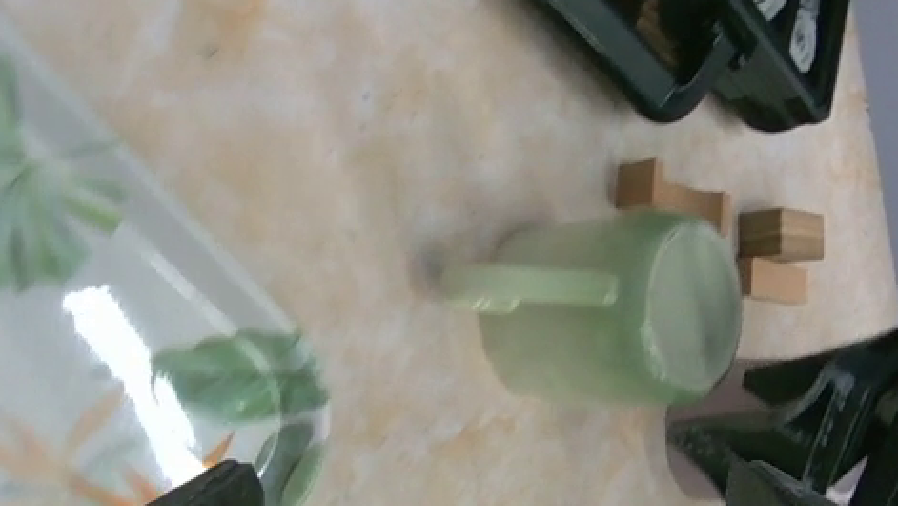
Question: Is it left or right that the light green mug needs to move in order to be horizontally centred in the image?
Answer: Left.

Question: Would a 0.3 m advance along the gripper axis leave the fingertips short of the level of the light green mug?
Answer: No.

